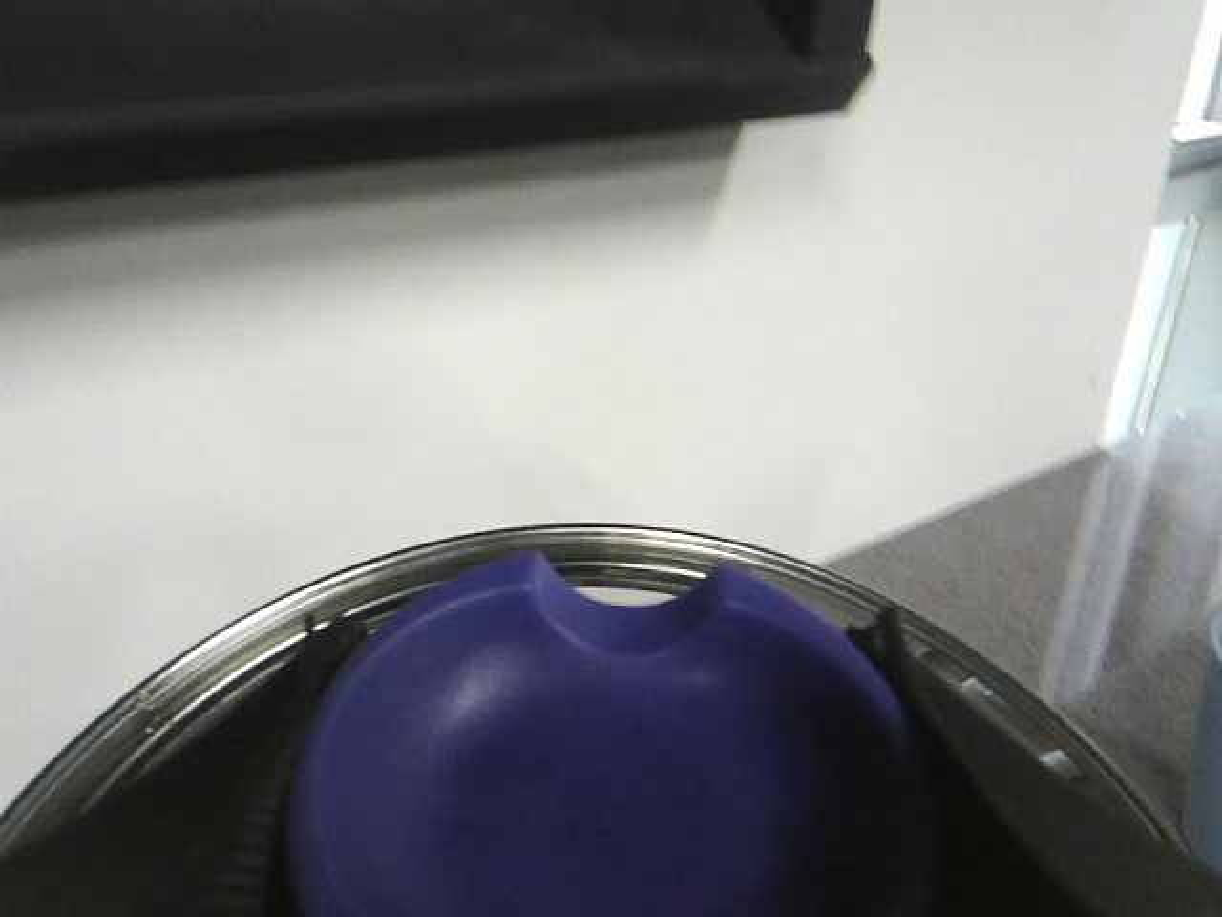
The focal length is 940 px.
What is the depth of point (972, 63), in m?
0.50
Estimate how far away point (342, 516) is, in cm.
40.3
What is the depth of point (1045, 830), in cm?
6.6
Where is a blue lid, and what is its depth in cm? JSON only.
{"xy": [531, 749], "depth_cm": 8.4}
